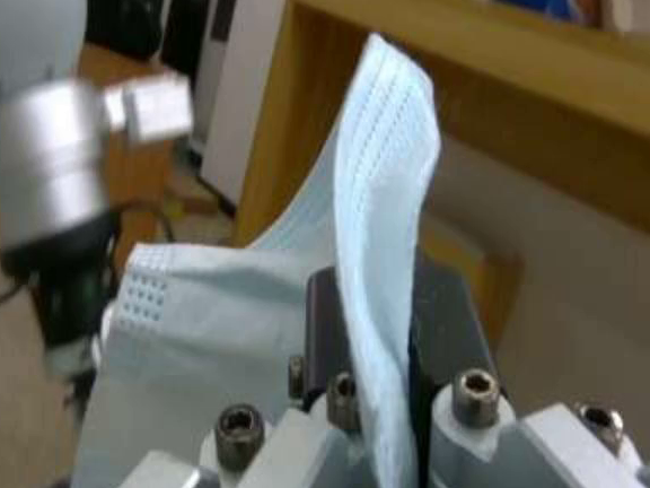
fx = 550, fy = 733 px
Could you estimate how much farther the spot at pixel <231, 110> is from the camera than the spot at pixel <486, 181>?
0.87 meters
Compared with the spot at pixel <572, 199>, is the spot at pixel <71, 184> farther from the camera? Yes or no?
no
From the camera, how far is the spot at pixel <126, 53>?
1.54 meters
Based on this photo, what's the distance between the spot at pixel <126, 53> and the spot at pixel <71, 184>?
1.33 meters
